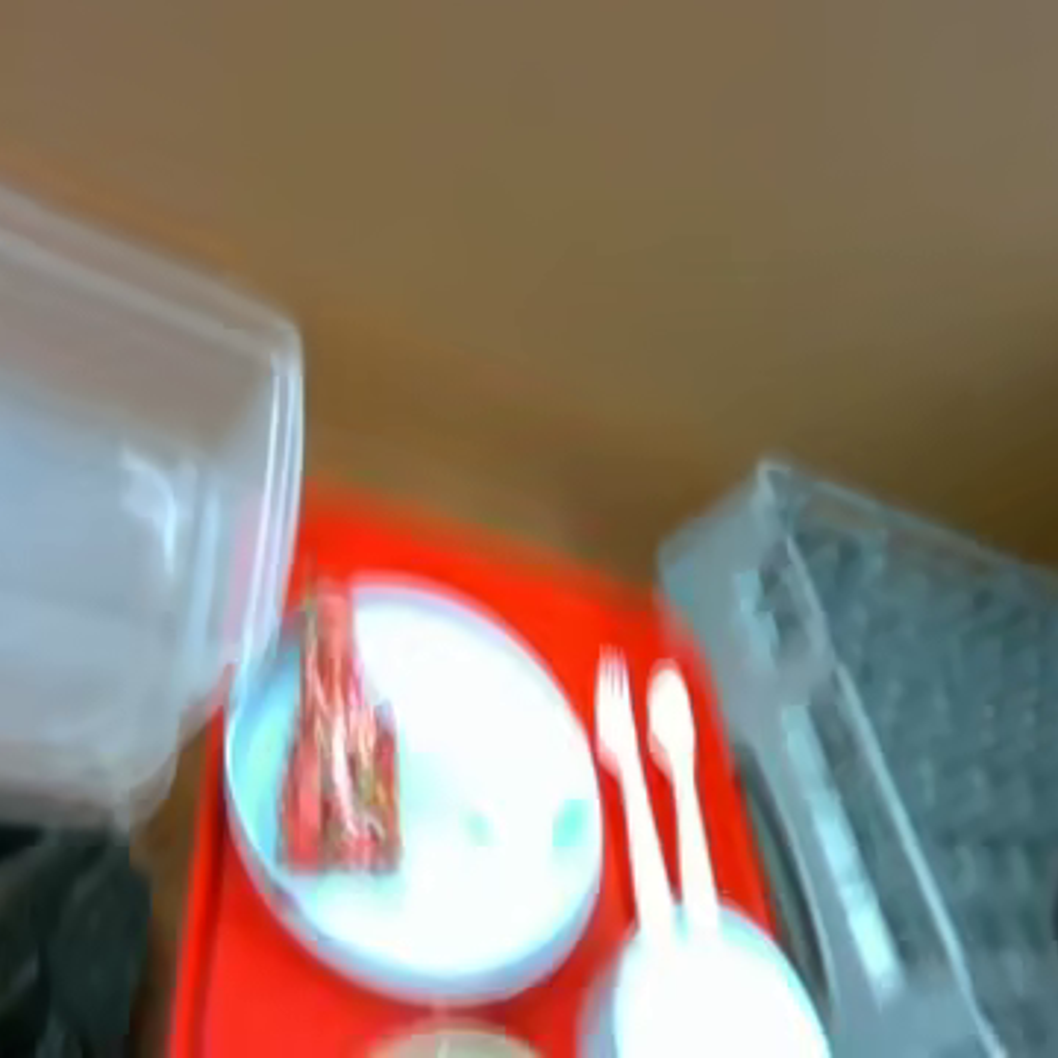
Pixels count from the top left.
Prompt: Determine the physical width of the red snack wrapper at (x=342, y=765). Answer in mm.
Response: 40 millimeters

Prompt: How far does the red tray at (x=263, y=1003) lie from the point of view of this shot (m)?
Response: 0.341 meters

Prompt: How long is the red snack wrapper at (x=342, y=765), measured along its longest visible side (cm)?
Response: 12.6 centimeters

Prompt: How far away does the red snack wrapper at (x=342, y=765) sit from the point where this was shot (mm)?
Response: 402 millimeters

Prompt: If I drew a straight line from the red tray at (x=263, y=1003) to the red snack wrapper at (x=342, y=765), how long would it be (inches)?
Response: 3.7 inches

